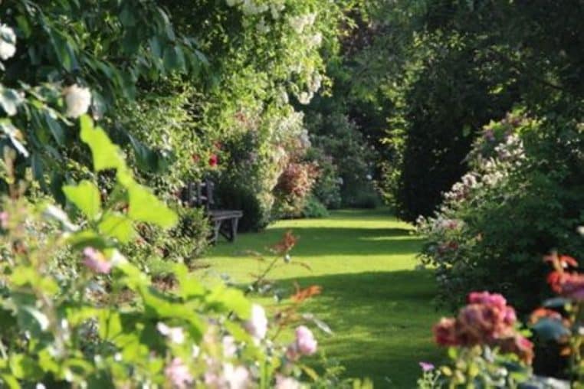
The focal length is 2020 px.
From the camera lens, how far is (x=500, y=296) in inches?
150

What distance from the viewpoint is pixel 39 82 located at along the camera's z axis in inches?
278

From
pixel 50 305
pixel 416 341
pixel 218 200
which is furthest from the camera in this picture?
pixel 218 200

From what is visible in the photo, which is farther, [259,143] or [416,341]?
[259,143]

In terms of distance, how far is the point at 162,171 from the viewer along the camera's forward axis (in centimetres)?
767

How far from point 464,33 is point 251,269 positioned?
1541 centimetres

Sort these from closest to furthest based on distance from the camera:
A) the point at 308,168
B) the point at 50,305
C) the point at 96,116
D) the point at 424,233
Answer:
the point at 50,305 < the point at 96,116 < the point at 424,233 < the point at 308,168

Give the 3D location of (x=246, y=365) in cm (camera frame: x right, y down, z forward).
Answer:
(-9, 35, 414)

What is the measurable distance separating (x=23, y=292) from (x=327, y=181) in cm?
5344

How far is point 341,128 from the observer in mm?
60549

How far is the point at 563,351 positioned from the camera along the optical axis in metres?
4.18

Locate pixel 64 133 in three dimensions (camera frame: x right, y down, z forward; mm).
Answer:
(-806, -216, 7154)

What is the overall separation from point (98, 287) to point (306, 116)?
56183mm

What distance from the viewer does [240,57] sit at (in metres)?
14.4

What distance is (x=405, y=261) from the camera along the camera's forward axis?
32.0 m

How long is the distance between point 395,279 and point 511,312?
914 inches

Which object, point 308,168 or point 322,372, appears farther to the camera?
point 308,168

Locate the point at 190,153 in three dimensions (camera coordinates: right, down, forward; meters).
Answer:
(-0.89, -0.36, 17.72)

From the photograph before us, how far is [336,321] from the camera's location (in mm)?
18901

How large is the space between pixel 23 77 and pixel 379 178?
5927 cm

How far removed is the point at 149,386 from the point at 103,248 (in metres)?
0.27

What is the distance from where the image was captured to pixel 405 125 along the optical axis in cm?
3650

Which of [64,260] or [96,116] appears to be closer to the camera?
[96,116]
